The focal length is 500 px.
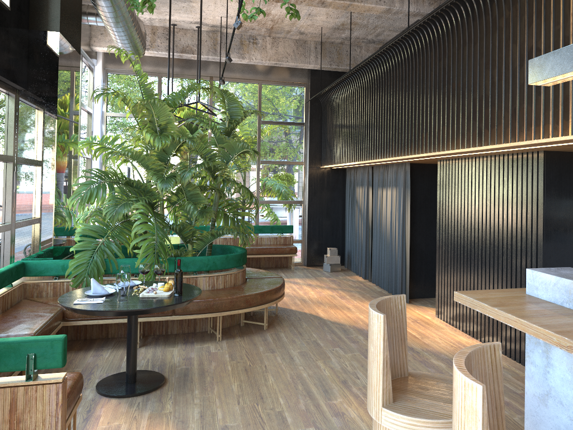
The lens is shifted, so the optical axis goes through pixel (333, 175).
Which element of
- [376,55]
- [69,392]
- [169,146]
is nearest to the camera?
[69,392]

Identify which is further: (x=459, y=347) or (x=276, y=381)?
(x=459, y=347)

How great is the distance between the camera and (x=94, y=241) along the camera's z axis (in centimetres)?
531

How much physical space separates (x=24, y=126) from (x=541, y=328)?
5294 mm

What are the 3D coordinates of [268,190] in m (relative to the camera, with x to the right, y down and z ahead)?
(-1.34, 0.32, 10.18)

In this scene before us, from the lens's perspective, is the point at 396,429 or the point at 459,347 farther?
the point at 459,347

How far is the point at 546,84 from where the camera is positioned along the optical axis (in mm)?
3009

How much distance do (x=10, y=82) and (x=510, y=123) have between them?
4684 mm

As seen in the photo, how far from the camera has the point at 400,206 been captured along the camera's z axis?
747 centimetres

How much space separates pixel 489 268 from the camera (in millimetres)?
5288

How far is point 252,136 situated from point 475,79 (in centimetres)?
617

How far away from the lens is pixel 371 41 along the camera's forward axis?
31.4 feet

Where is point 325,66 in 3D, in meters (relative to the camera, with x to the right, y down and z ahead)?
(-0.16, -2.11, 9.66)

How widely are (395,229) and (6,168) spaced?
506 centimetres

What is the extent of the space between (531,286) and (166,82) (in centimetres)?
843

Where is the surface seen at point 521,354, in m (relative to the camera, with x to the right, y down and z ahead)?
(1.79, 1.71, 4.74)

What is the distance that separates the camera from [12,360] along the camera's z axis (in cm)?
259

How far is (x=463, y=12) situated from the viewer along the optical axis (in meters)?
4.93

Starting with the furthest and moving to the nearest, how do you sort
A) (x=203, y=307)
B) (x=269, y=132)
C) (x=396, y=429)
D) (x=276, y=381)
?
(x=269, y=132) → (x=203, y=307) → (x=276, y=381) → (x=396, y=429)

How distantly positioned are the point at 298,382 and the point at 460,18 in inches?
147

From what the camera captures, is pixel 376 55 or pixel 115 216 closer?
pixel 115 216

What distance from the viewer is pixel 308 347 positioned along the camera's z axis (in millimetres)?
5135

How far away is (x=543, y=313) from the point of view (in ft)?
8.25
